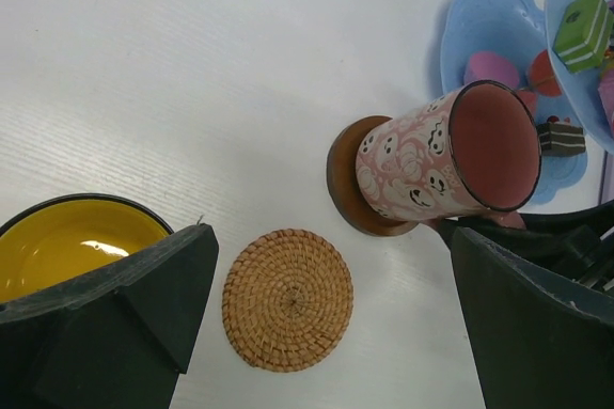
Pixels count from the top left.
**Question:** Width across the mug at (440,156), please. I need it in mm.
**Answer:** About 83mm.

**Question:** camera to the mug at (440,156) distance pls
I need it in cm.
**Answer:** About 25.6cm.

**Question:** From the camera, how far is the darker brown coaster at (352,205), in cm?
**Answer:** About 35.0cm.

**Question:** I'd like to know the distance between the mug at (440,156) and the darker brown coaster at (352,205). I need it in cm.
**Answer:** About 11.2cm.

